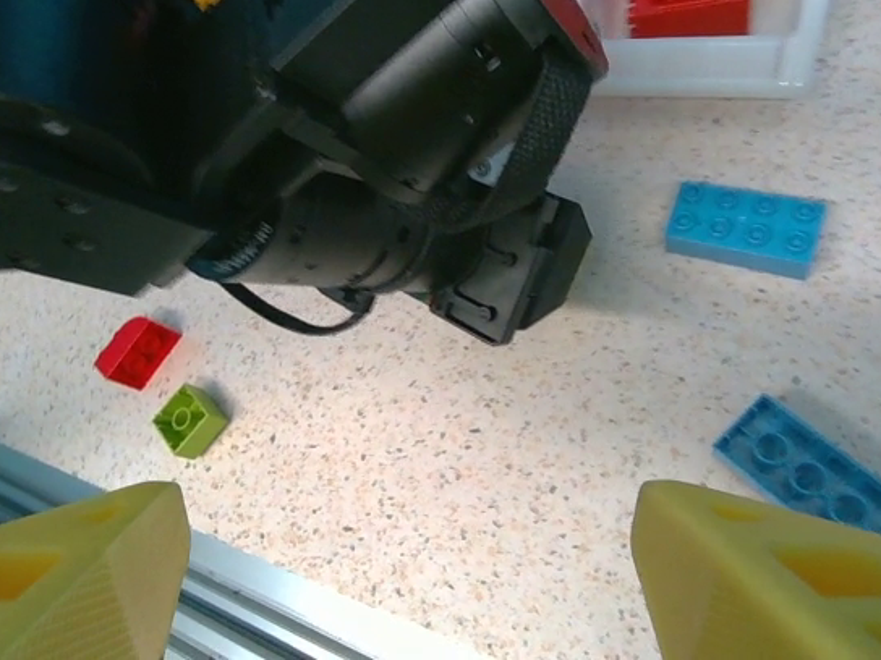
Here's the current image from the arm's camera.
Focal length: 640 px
### Which way does the red lego near (140,348) need to move relative to the camera to reach the blue brick near (765,232), farther or closer?
closer

### On the image's horizontal axis, does the blue brick near (765,232) fall left or right of the green lego near (190,421)?
right

### Image-space vertical direction needed to move the blue brick near (765,232) onto the red lego near (140,348): up or down?
down

### Could you work out how the green lego near (190,421) must move to reach the red lego near (140,348), in terms of the camera's left/right, up/down and forward/back? [millimetres] Use signs: + is right and up and forward.
[-46, +39, +38]

### Is the width of the green lego near (190,421) greater than 60mm? Write 1 for yes and 0 for no.
0

### Would a finger opening of 80mm be wide enough for the blue brick near (765,232)? Write 1 for yes and 0 for no.
1

### Based on the photo, is the red lego near (140,348) narrow enough to grip with fingers that open to 82mm? Write 1 for yes and 0 for no.
1

